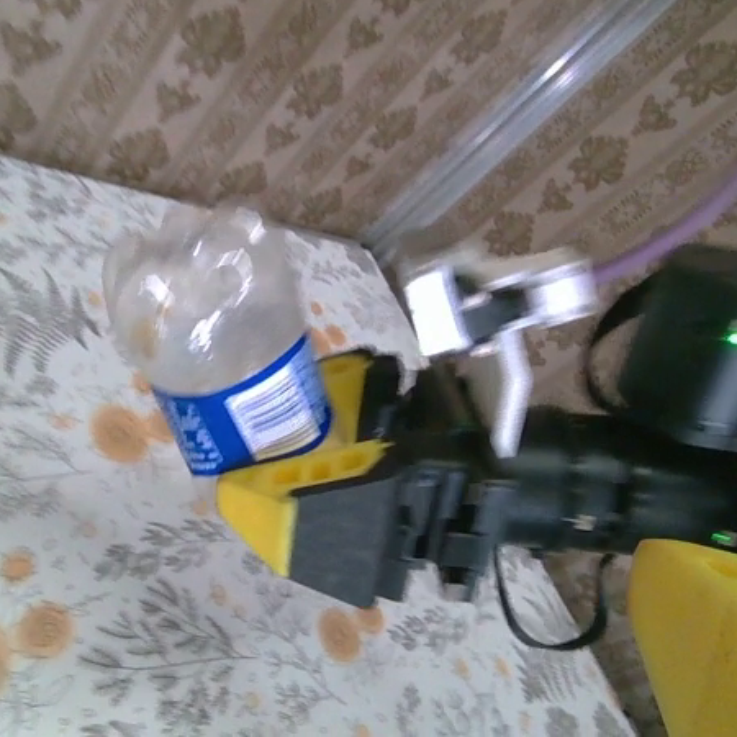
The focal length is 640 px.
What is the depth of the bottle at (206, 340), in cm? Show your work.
Real size ≈ 6.0 cm
Endpoints: (131, 361), (301, 315)
Apparent size = sqrt((301 - 131)^2 + (361 - 315)^2) = 176 px
Depth = focal length * real size / apparent size = 640 * 6.0 / 176 = 21.8 cm
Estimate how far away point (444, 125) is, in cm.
79.8
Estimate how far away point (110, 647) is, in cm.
36.3
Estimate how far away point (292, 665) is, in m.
0.432
